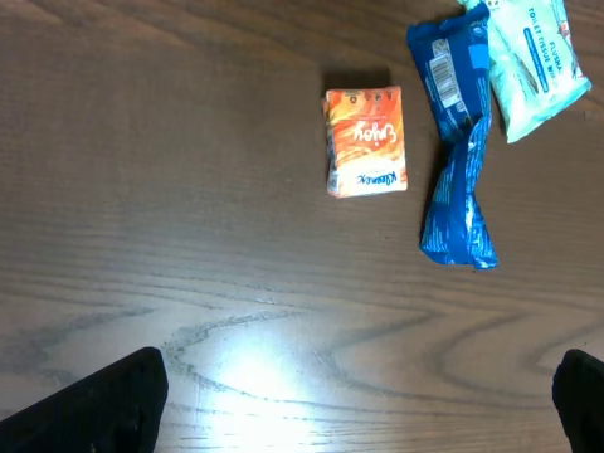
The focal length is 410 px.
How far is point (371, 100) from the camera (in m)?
0.274
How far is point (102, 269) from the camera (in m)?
0.277
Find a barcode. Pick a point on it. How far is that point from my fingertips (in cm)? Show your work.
Where the fingertips would meet: at (354, 372), depth: about 9.5 cm
Barcode: at (443, 69), depth: about 29.0 cm
Forward = object depth - fingertip depth = 29.0 - 9.5 = 19.5 cm
Right of the fingertips: about 6.2 cm
Down from the fingertips: about -14.6 cm
Straight-line distance = sqrt(forward^2 + right^2 + down^2) = sqrt(19.5^2 + 6.2^2 + (-14.6)^2) = 25.1 cm
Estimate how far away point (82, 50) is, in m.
0.258
